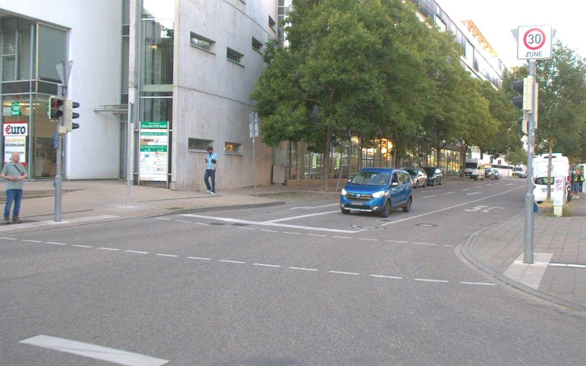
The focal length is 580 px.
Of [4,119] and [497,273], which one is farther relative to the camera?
[4,119]

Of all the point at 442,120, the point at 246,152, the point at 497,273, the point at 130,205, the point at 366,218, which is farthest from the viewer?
the point at 442,120

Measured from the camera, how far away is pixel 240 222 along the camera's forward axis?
17.5 meters

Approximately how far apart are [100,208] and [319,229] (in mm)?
7364

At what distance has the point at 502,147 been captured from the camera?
6583cm

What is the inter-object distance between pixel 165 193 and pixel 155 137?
2669mm

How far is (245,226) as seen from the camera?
665 inches

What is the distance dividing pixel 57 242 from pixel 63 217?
4.19 m

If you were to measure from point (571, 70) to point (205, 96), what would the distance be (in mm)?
16177

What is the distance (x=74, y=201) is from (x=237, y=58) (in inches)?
655

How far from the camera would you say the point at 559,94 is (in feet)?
81.9

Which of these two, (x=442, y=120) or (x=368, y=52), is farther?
(x=442, y=120)

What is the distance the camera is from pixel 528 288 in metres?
8.05

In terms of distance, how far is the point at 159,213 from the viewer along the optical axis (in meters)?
18.1

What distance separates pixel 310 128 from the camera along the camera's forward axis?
2912 centimetres

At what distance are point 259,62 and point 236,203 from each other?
1126 centimetres

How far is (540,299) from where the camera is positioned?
24.1 ft

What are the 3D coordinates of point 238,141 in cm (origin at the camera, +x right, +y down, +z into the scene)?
(-272, -201, 2913)

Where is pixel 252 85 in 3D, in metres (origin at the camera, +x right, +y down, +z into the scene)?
(-2.16, -4.93, 30.62)

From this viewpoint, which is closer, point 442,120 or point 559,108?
point 559,108

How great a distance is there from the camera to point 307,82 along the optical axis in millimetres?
26186

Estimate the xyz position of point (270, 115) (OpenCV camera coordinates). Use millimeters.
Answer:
(-1137, -3184, 28904)

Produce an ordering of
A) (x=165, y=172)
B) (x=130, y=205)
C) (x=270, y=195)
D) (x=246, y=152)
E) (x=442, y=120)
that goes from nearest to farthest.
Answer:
1. (x=130, y=205)
2. (x=165, y=172)
3. (x=270, y=195)
4. (x=246, y=152)
5. (x=442, y=120)
